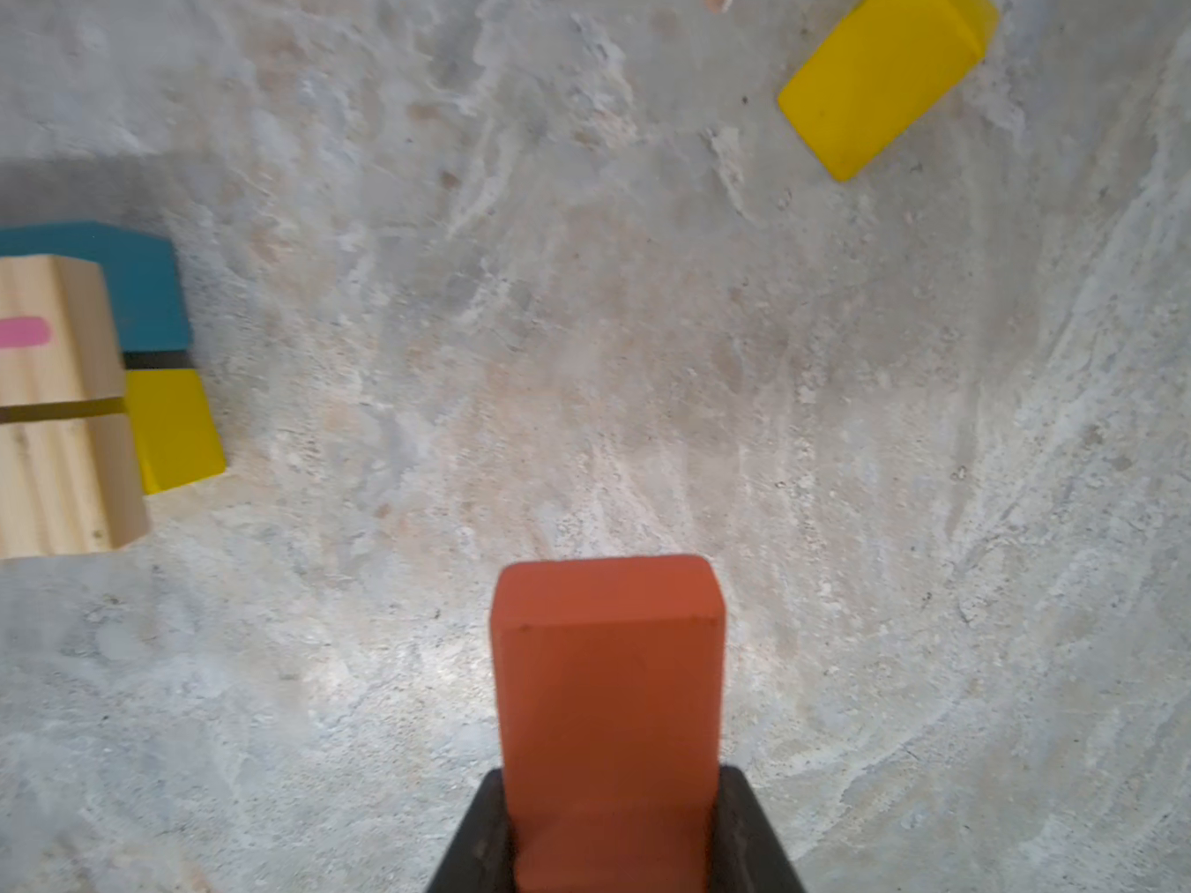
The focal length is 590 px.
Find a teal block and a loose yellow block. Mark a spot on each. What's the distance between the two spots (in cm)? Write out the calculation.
Teal block: at (128, 279), depth ≈ 15.4 cm
Loose yellow block: at (883, 60), depth ≈ 14.8 cm
Difference across the image ≈ 19.9 cm
Depth difference = 15.4 - 14.8 = 0.6 cm
Total distance = sqrt(difference across the image^2 + depth difference^2) = sqrt(19.9^2 + 0.6^2) = 19.9 cm
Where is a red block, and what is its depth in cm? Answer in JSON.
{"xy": [607, 674], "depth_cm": 7.6}
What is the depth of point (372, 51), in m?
0.163
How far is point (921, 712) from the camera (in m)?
0.202
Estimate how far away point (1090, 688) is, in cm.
20.1
